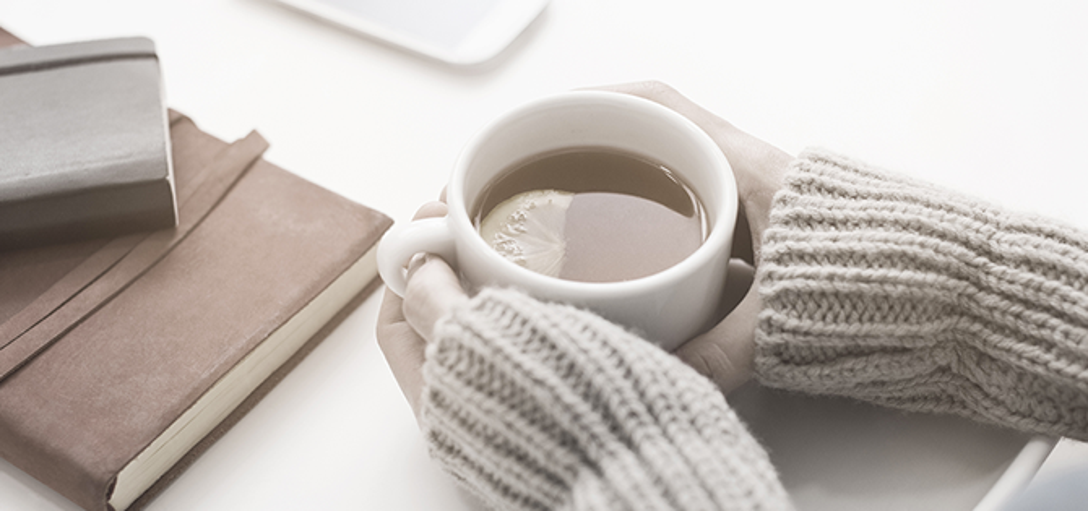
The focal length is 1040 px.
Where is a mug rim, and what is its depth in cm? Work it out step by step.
Location: (616, 286)
Edge pixels: (447, 198), (736, 205)
Apparent size = √((736 - 447)² + (205 - 198)²) = 289 px
Real size ≈ 8.8 cm
Depth = focal length × real size / apparent size = 1040 × 8.8 / 289 = 31.7 cm
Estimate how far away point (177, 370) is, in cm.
39.1
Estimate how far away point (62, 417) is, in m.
0.374
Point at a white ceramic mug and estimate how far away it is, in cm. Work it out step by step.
Location: (583, 127)
Edge pixels: (395, 227), (733, 224)
Apparent size = √((733 - 395)² + (227 - 224)²) = 338 px
Real size ≈ 10.9 cm
Depth = focal length × real size / apparent size = 1040 × 10.9 / 338 = 33.5 cm
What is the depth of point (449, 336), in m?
0.310
